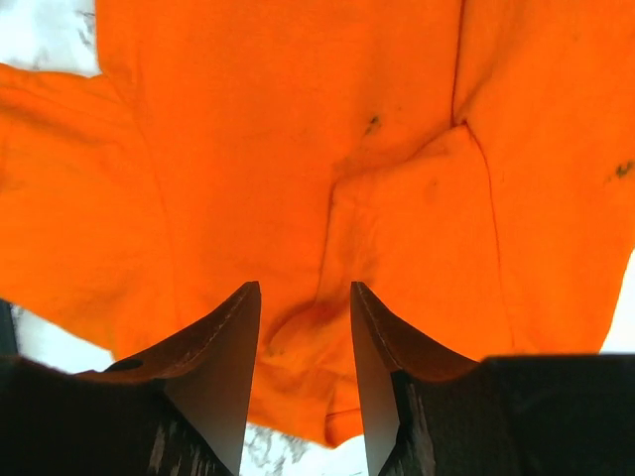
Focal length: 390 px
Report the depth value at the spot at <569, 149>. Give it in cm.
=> 20.7 cm.
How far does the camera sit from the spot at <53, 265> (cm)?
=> 24.5 cm.
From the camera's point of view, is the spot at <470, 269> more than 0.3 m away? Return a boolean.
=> False
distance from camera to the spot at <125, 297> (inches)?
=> 9.9 in.
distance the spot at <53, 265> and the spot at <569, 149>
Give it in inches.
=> 12.3 in.
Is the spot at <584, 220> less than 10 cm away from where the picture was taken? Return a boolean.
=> False
